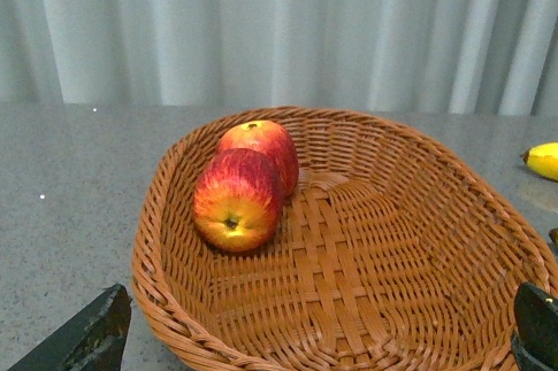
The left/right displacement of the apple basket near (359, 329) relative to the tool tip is 43 millimeters to the right.
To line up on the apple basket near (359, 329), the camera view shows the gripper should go down.
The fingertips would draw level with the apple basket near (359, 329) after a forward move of 121 millimeters.
